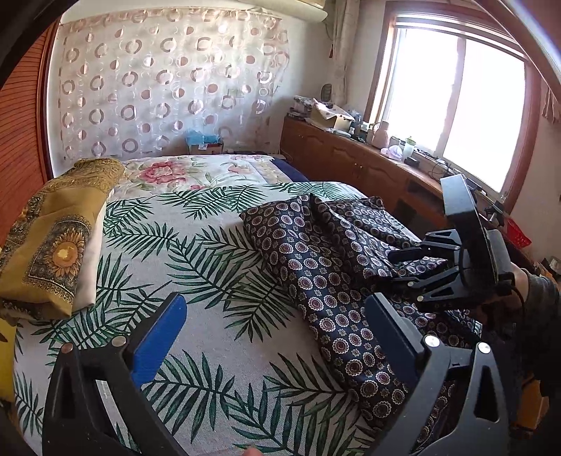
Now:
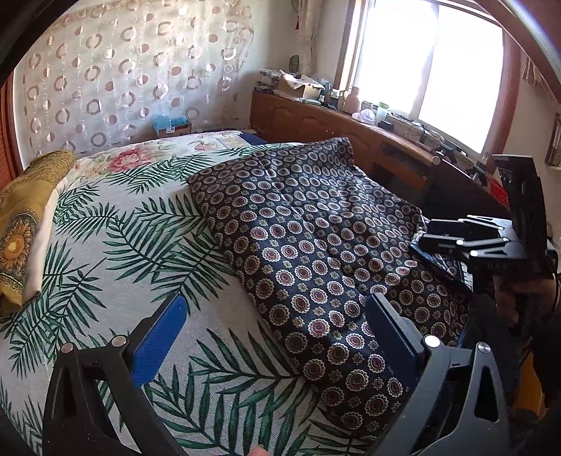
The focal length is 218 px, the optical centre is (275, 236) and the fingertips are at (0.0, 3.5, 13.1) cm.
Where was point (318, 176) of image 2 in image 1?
[361, 231]
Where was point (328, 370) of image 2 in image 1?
[379, 388]
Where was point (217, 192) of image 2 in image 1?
[277, 227]
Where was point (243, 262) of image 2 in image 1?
[307, 298]
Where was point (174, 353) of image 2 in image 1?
[249, 373]
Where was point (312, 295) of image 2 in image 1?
[363, 330]
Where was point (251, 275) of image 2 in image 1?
[315, 310]
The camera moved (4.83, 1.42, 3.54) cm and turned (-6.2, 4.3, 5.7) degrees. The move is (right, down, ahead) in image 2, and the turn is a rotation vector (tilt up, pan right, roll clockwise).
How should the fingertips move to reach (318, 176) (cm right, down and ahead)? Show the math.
Match in image 1: (361, 231)
Lens distortion: too large to triangulate
Estimated depth ≈ 29.3 cm
Right of the camera ≈ 6.0 cm
Down from the camera ≈ -8.4 cm
From the fingertips = (right, down, depth) - fingertips = (6.0, -8.4, 29.3) - (0.0, 3.5, 13.1) = (6.0, -11.9, 16.2) cm
Between the fingers? no
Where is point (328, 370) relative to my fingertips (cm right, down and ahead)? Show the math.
Match in image 1: (379, 388)
Lens distortion: too large to triangulate
Estimated depth ≈ 12.0 cm
Right of the camera ≈ 3.4 cm
Down from the camera ≈ 8.8 cm
From the fingertips = (right, down, depth) - fingertips = (3.4, 8.8, 12.0) - (0.0, 3.5, 13.1) = (3.4, 5.3, -1.1) cm
Between the fingers? no
